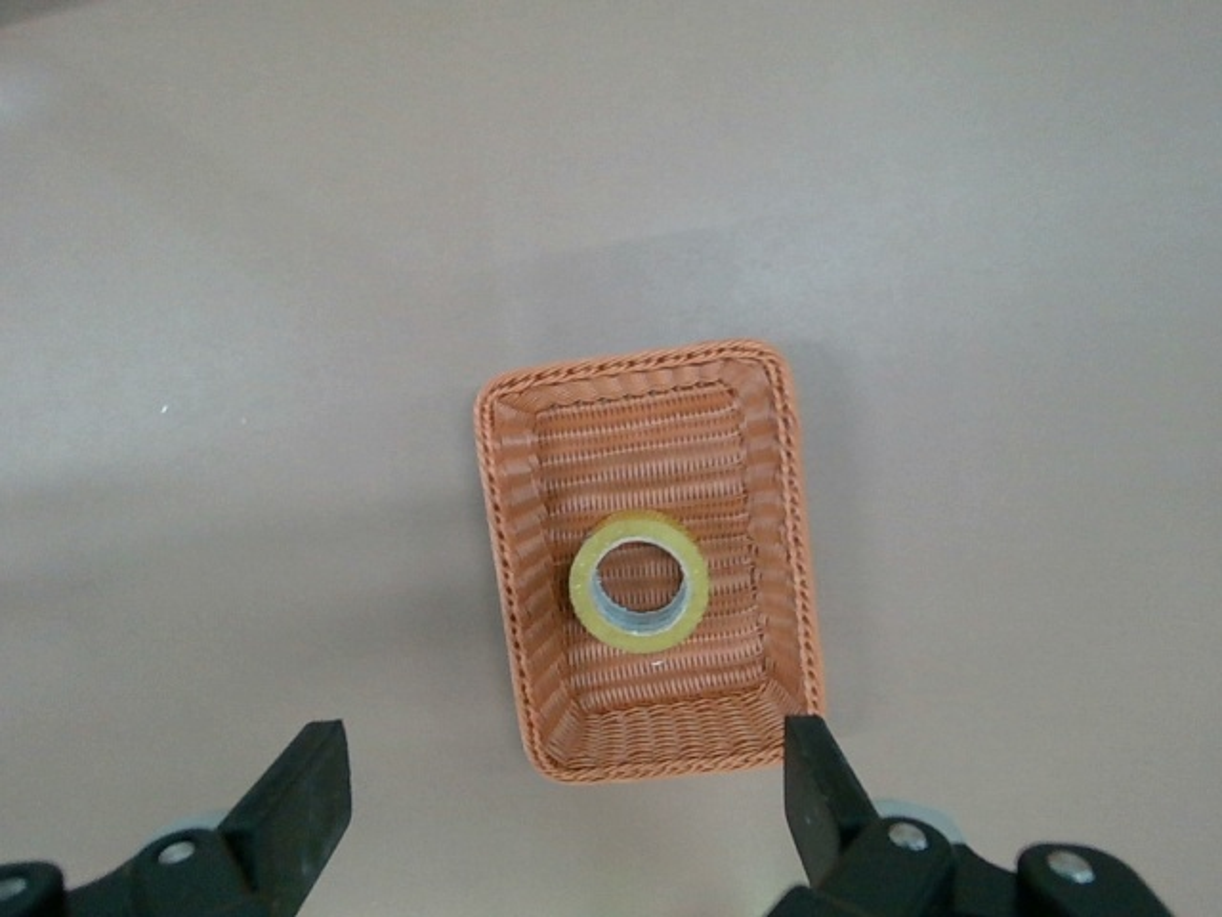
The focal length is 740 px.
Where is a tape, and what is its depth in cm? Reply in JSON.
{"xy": [638, 631], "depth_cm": 60.9}
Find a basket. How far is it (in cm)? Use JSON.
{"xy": [684, 434], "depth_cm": 61.3}
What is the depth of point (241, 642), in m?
0.670
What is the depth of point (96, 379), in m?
0.649
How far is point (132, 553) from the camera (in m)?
0.667
